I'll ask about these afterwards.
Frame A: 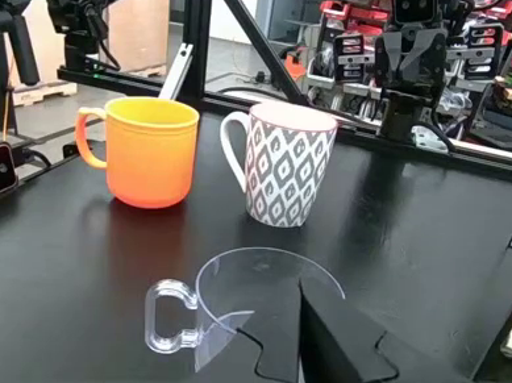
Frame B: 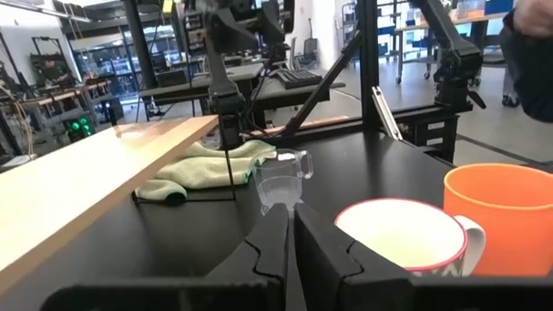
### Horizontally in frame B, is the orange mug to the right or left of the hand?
right

